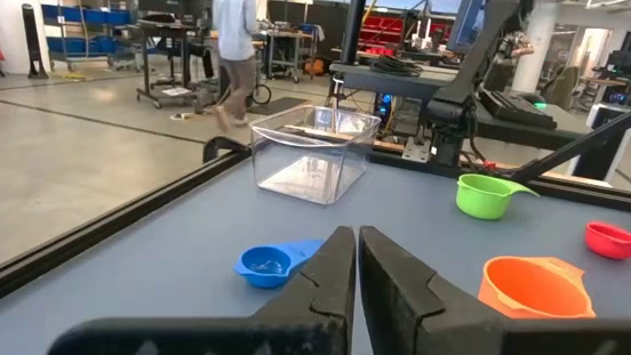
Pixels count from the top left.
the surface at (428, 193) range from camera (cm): 61.8
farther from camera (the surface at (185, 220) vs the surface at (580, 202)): surface at (580, 202)
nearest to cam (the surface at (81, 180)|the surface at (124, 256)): surface at (124, 256)
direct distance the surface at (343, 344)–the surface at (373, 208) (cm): 51.5
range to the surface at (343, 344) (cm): 3.9
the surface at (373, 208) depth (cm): 54.6
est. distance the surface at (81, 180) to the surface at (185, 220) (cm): 234.4
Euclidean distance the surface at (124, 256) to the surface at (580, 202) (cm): 71.9
